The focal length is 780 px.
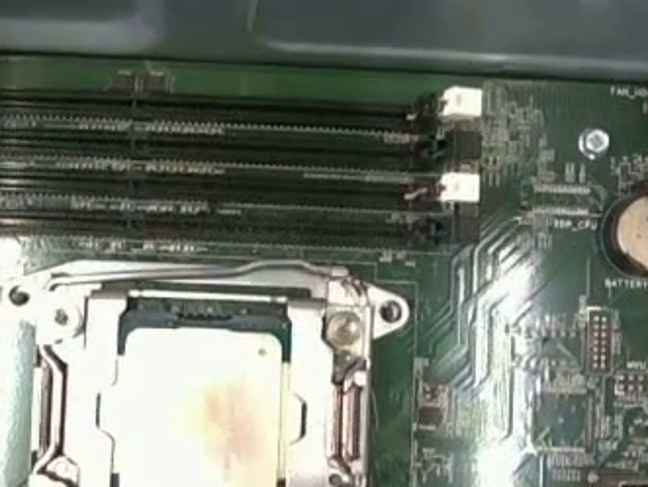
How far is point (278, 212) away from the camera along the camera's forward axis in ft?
0.654

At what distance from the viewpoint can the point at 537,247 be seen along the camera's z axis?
0.209m

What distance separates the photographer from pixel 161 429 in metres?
0.182

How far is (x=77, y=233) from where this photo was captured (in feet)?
0.626

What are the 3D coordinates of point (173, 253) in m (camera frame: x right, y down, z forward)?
(-0.038, 0.002, 0.195)

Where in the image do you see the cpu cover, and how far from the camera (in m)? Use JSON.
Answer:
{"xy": [55, 433], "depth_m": 0.180}

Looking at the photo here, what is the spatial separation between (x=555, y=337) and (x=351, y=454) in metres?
0.062

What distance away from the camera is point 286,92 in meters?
0.204

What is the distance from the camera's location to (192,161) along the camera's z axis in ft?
0.650

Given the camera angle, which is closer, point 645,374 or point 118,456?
point 118,456

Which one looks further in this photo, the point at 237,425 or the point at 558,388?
the point at 558,388

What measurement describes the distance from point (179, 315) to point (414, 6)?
8.9cm

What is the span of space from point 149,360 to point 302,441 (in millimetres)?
42

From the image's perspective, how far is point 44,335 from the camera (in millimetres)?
183

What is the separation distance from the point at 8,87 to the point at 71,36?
21 mm

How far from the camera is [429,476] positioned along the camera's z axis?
0.646ft

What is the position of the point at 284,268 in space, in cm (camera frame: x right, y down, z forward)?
(-1.0, 0.7, 19.7)
